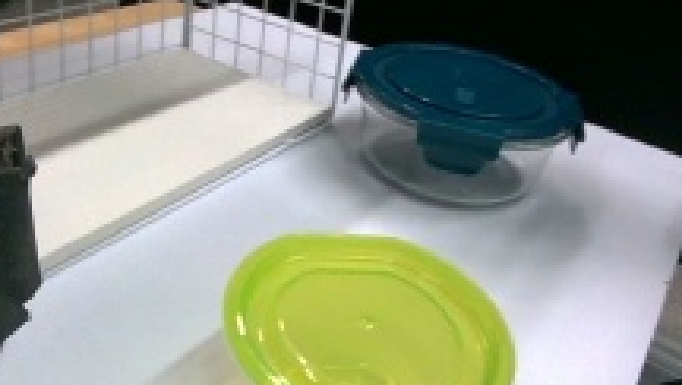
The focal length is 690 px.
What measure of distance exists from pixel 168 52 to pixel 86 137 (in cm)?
16.7

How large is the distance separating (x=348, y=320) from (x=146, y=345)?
104 millimetres

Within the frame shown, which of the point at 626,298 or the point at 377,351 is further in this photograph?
the point at 626,298

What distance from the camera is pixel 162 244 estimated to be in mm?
368

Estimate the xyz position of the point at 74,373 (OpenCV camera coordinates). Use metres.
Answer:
(-0.111, 0.075, 0.285)

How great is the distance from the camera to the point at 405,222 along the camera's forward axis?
430 mm

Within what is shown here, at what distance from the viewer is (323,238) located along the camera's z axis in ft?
0.964

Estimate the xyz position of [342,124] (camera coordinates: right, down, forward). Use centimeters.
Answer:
(0.0, -5.3, 53.4)

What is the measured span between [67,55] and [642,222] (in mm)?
457

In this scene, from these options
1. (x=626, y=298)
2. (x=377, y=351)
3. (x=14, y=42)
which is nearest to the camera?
(x=377, y=351)

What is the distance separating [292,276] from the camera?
0.270m

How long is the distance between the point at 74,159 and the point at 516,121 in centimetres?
26.9

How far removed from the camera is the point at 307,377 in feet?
0.750

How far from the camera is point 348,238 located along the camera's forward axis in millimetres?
298

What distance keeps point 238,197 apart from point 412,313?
0.185 meters

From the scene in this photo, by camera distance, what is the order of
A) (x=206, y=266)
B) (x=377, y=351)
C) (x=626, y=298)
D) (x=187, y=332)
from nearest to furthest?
1. (x=377, y=351)
2. (x=187, y=332)
3. (x=206, y=266)
4. (x=626, y=298)

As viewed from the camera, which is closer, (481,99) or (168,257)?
(168,257)

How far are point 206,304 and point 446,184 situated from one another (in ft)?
0.658

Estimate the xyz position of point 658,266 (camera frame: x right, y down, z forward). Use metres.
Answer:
(0.194, 0.045, 0.440)

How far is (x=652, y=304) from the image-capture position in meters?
0.404

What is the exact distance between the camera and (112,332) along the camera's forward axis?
308mm

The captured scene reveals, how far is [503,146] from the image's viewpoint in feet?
1.338

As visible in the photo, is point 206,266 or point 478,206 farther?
point 478,206
